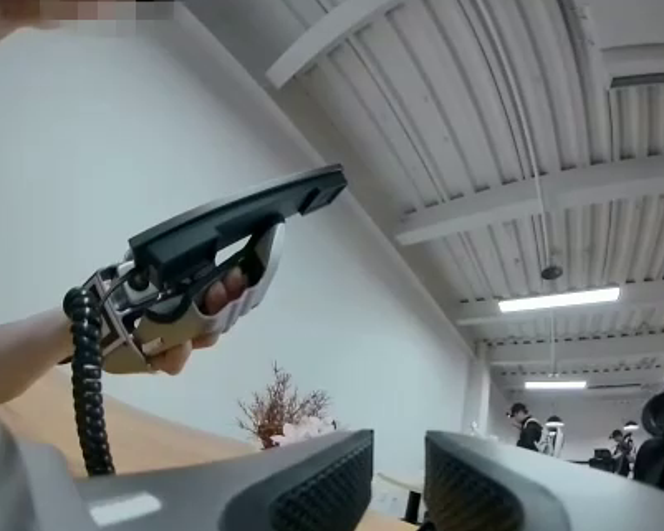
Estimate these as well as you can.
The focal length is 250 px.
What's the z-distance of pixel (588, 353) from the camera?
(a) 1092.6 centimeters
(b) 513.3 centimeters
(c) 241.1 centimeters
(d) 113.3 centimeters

c

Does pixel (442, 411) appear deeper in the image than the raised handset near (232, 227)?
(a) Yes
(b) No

a

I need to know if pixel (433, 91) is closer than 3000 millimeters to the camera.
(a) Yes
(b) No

a

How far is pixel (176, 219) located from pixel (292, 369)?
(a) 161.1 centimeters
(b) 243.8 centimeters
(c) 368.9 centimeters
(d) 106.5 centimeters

a

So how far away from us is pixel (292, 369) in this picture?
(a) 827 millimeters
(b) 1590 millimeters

b

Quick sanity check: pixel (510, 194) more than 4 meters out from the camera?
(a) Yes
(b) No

b

